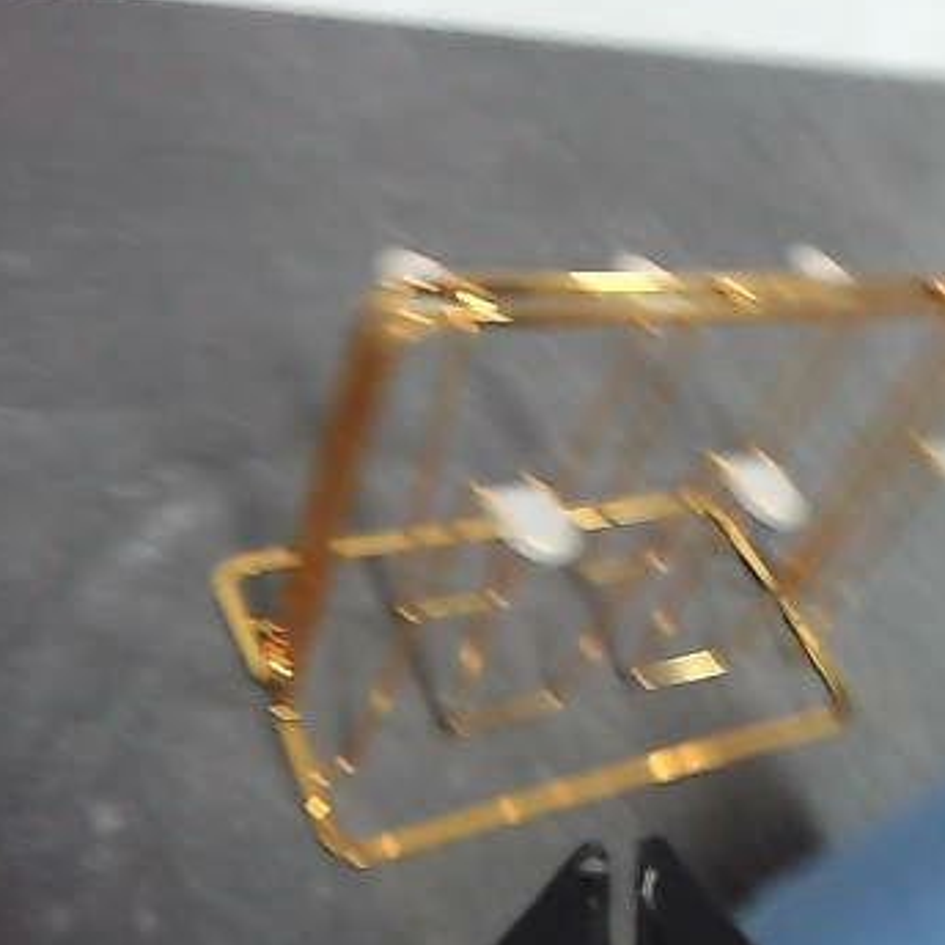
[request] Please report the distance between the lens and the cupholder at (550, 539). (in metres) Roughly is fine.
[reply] 0.33
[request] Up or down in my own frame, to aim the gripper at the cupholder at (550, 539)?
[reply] down
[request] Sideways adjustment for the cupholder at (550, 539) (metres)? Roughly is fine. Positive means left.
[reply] 0.02
